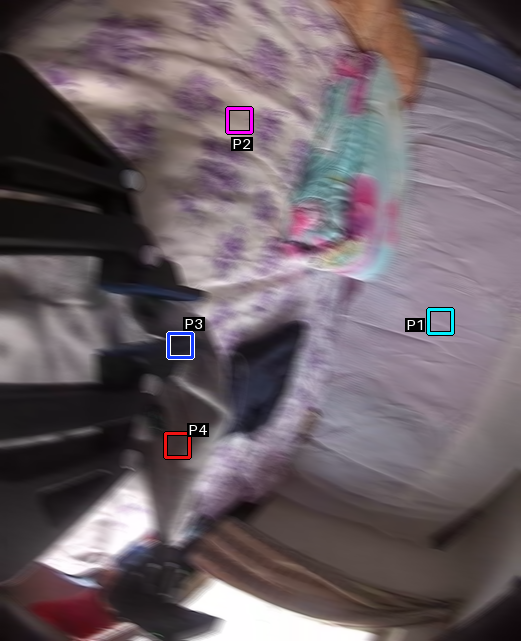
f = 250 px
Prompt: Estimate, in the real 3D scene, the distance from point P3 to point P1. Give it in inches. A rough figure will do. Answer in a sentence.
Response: As the crow flies, point P3 to point P1 is 29 inches.

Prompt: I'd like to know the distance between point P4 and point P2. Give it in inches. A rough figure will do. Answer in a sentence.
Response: Taking depth into account, point P4 and point P2 are 11 inches apart.

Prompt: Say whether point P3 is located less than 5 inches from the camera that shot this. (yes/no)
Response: Yes.

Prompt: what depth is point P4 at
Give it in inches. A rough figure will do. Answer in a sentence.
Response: Judging by eye, point P4 is 6 inches from the camera.

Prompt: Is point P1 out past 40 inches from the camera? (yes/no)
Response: No.

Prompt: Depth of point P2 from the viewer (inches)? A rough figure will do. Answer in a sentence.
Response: Along the camera's viewing axis, point P2 is 7 inches out.

